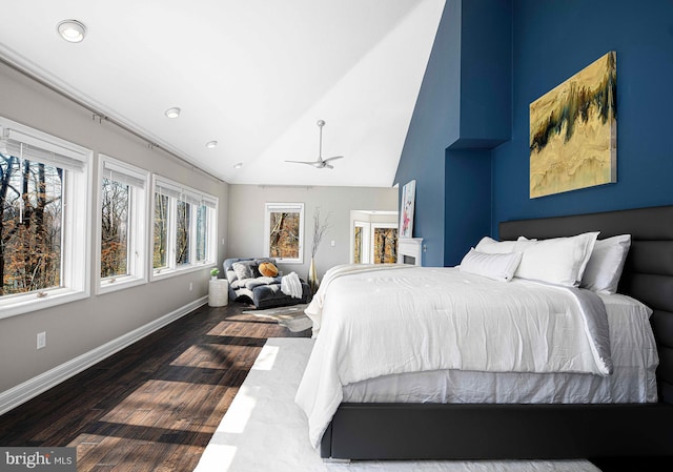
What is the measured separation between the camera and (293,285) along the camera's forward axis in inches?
223

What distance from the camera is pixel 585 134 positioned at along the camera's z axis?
7.64 ft

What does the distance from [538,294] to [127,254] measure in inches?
161

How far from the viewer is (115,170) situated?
3309mm

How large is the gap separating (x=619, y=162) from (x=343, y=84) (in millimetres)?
3501

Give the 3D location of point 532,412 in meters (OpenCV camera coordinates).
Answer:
(0.99, 0.89, 1.63)

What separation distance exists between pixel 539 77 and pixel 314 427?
3.33 metres

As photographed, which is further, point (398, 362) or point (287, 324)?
point (287, 324)

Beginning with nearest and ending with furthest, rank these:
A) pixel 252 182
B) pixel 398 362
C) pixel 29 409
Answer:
pixel 398 362
pixel 29 409
pixel 252 182

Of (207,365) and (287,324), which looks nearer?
(207,365)

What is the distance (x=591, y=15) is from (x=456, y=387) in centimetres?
275

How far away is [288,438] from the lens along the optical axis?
1.88m

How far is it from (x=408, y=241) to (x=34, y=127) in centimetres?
438

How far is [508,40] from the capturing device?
3363 millimetres

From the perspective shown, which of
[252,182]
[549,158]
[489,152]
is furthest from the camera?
[252,182]

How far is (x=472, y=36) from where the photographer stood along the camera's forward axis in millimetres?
3342

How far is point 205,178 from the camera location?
5.75m

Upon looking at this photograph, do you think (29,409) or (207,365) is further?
(207,365)

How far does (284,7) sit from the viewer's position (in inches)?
108

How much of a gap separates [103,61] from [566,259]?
3.59 metres

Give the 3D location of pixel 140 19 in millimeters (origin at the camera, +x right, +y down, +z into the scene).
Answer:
(-1426, -1575, 2352)

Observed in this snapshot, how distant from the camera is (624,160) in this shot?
6.77ft

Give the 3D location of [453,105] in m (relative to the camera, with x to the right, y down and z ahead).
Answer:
(1.26, -1.41, 3.49)
